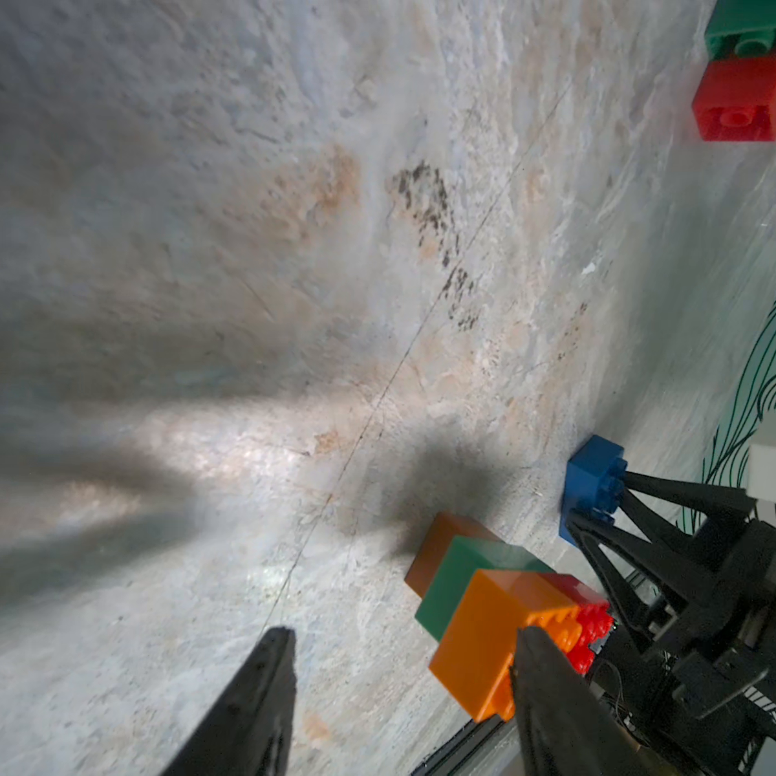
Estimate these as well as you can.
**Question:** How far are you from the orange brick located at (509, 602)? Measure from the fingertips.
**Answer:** 0.042m

